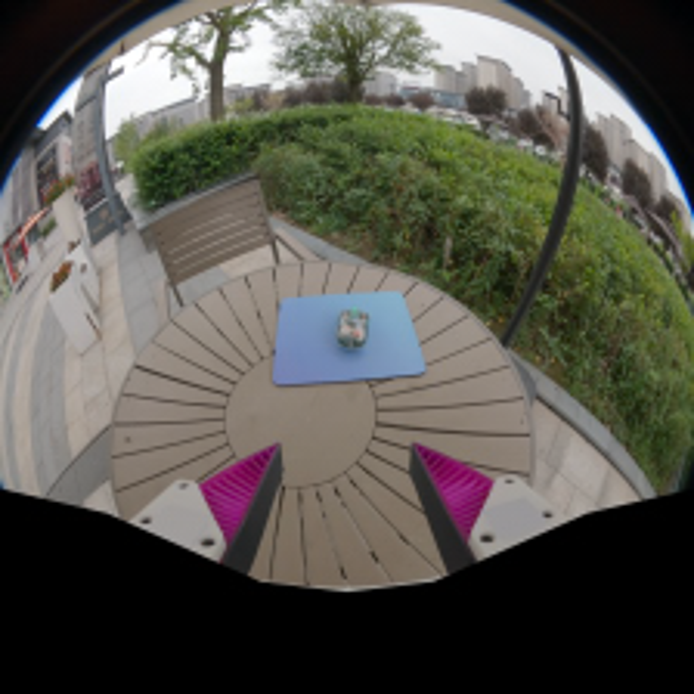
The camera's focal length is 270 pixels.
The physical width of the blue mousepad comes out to 25.8 centimetres.
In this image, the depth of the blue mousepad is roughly 48.8 centimetres.
